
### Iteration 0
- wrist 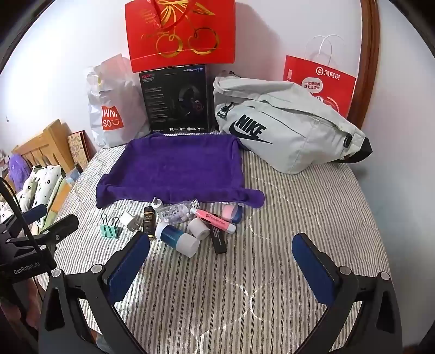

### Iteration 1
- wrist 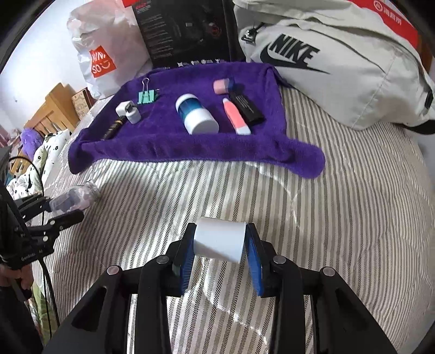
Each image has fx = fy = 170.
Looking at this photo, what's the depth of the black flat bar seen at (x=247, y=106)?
21.4 centimeters.
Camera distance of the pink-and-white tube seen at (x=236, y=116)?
20.5 centimeters.
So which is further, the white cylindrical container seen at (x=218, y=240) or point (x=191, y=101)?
Point (x=191, y=101).
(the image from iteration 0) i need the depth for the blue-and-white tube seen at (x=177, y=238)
26.1 centimeters.
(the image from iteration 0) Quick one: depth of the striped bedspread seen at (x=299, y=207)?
33.9 centimeters.
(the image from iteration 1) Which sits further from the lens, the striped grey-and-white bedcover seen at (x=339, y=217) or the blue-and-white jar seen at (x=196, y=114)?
The blue-and-white jar.
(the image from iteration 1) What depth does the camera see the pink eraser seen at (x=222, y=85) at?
24.2 centimeters.
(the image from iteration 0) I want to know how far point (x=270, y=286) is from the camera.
23.1 centimeters.
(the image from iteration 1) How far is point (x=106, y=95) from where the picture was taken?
36.1 centimeters.
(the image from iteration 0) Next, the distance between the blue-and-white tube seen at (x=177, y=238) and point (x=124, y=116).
41.4 centimeters.
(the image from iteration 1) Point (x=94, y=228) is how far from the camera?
17.4 centimeters.
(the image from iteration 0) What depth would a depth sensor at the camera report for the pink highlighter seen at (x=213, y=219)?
29.8 centimeters.
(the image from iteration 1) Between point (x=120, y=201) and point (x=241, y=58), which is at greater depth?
Point (x=241, y=58).
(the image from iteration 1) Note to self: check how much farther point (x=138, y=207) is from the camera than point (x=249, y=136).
2.5 centimeters.
